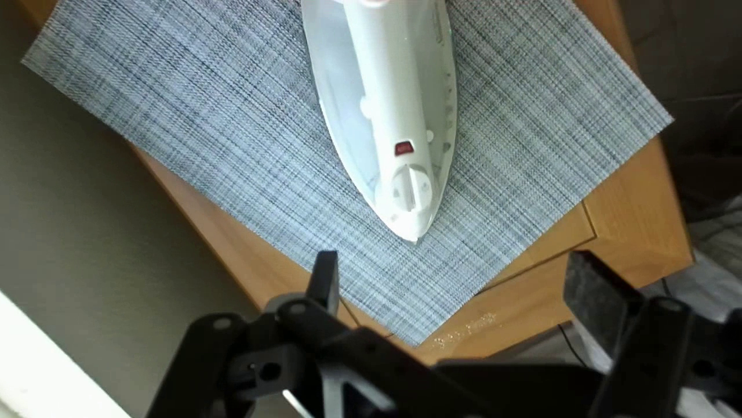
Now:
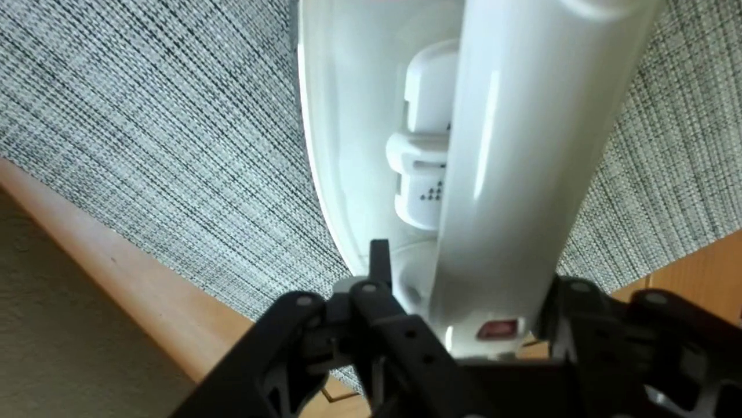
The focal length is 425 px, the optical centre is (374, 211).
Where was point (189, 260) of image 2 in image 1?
[264, 225]
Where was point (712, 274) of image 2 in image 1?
[636, 197]
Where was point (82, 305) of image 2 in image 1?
[203, 267]
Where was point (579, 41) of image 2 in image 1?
[373, 28]
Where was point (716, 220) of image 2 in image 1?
[612, 150]
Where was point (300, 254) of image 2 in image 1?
[329, 214]
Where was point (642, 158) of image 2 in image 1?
[534, 113]
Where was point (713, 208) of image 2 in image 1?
[605, 142]
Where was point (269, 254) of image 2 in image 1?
[310, 216]
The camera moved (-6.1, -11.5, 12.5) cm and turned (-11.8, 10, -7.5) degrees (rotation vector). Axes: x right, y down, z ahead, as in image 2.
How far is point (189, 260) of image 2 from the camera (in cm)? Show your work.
Match in image 1: (264, 225)
Lens distortion: small
Corrected for the turn = (264, 225) rotated by (11.8, -10, 7.5) degrees = (182, 114)
Parallax in y = 114 - 260 = -146 px
Pixels from centre = 114 - 211 = -97 px
Depth = (focal length · move down - pixels from centre · move ahead) / parallax = (425 · (-11.5) - (-97) · 12.5) / (-146) = (-4887.5 - (-1212.5)) / (-146) = -3675 / (-146) = 25.2 cm
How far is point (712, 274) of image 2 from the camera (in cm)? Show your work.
Match in image 1: (636, 197)
Lens distortion: small
Corrected for the turn = (636, 197) rotated by (11.8, -10, 7.5) degrees = (552, 141)
Parallax in x = 552 - 712 = -160 px
Pixels from centre = 552 - 374 = 178 px
Depth = (focal length · move right - pixels from centre · move ahead) / parallax = (425 · (-6.1) - 178 · 12.5) / (-160) = (-2592.5 - 2225) / (-160) = -4817.5 / (-160) = 30.1 cm
